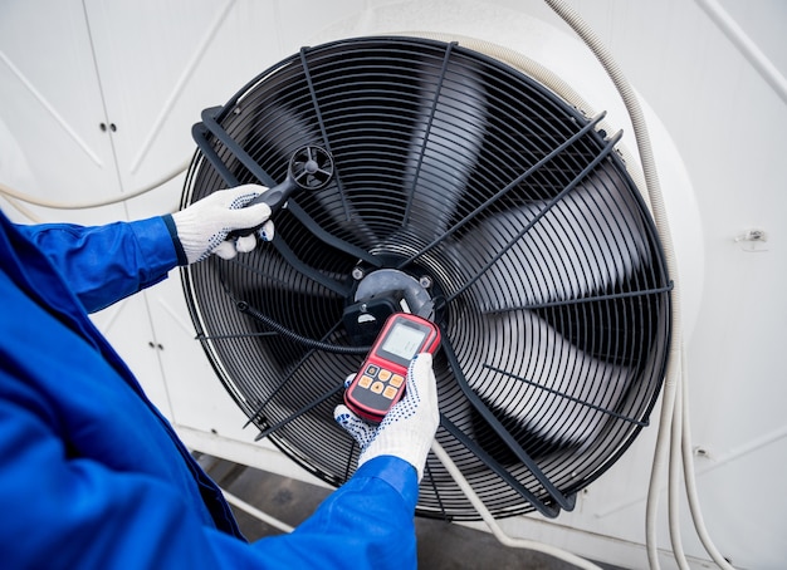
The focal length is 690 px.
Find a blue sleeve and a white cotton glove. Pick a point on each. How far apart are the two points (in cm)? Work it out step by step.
Blue sleeve: at (107, 256), depth ≈ 103.7 cm
White cotton glove: at (400, 421), depth ≈ 88.2 cm
Gap in the image plane ≈ 49.1 cm
Depth gap = 103.7 - 88.2 = 15.5 cm
Total distance = √(gap in the image plane² + depth gap²) = √(49.1² + 15.5²) = 51.5 cm
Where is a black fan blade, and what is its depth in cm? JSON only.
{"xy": [556, 249], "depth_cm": 90.2}
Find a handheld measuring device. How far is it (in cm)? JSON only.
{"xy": [390, 364], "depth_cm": 94.8}
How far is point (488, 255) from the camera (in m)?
0.965
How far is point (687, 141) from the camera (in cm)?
100.9
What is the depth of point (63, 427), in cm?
61.9
